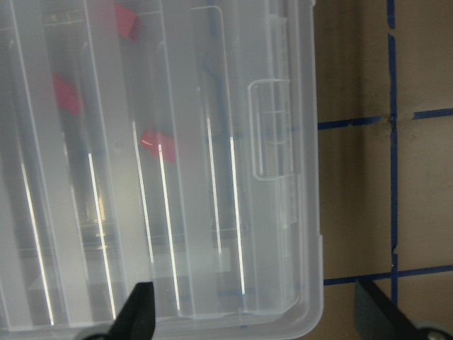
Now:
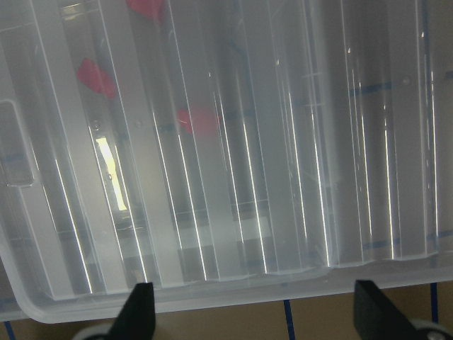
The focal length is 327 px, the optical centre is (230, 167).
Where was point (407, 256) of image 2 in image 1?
hidden
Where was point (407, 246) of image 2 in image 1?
hidden
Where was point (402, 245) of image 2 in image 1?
hidden
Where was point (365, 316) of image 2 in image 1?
on the gripper
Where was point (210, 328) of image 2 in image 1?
out of view
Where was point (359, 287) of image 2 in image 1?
on the gripper
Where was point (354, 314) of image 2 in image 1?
on the gripper
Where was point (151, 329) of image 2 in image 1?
on the gripper
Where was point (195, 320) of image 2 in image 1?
out of view
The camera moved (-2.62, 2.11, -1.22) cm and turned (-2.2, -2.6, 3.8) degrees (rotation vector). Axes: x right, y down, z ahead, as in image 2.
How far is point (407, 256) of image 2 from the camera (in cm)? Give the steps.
Match in image 1: hidden, so can't triangulate
Depth ~ 32.4 cm
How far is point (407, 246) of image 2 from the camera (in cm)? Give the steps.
Match in image 1: hidden, so can't triangulate
Depth ~ 32.3 cm
